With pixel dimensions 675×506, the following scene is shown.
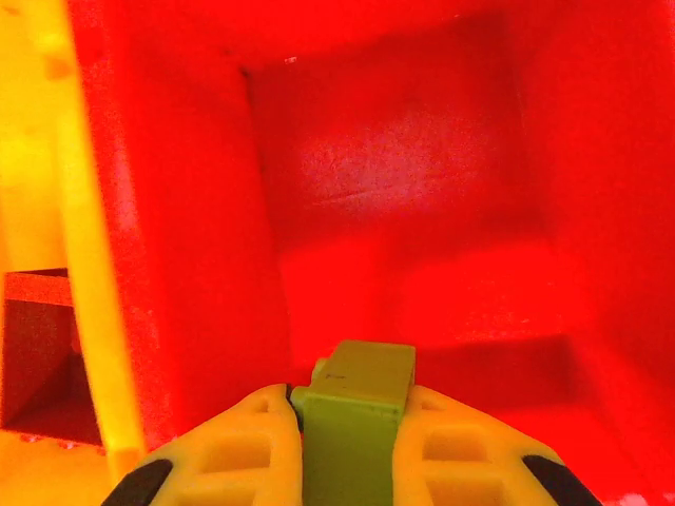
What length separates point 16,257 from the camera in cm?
17.8

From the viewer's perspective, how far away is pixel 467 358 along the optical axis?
0.15 m

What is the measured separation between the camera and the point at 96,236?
88 millimetres

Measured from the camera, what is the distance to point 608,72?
0.09 m

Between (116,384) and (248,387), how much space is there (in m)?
0.04

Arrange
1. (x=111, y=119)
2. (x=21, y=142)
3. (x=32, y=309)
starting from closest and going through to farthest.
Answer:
(x=111, y=119) → (x=32, y=309) → (x=21, y=142)

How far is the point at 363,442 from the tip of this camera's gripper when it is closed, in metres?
0.02

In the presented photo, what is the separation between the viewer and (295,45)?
0.473 ft

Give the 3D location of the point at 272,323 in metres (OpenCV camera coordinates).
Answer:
(-0.024, 0.024, 0.143)

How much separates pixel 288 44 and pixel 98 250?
9.7 cm

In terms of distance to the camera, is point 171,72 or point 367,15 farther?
point 367,15

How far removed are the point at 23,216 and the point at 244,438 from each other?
16.9cm

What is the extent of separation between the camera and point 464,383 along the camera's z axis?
0.15 m

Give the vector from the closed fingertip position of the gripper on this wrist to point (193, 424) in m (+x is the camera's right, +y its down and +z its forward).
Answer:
(-0.034, 0.002, -0.003)

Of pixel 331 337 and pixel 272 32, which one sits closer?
pixel 272 32

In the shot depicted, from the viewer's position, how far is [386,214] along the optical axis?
0.15 m

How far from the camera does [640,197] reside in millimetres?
86

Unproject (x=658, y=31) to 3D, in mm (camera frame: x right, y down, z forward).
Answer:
(56, -39, 72)

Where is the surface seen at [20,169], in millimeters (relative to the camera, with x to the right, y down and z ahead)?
(-138, -36, 176)

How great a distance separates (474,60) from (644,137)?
79 millimetres

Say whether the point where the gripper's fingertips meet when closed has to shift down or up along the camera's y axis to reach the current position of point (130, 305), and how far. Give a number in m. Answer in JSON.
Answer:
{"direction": "up", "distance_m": 0.024}

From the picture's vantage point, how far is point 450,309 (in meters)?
0.15

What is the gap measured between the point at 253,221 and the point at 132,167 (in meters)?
0.06

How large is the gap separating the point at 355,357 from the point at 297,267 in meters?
0.07

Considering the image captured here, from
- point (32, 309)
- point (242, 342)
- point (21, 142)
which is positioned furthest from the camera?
point (21, 142)

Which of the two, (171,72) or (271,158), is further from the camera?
(271,158)

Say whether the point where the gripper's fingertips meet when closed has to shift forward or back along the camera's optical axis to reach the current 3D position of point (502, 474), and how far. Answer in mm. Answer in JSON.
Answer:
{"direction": "back", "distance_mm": 37}
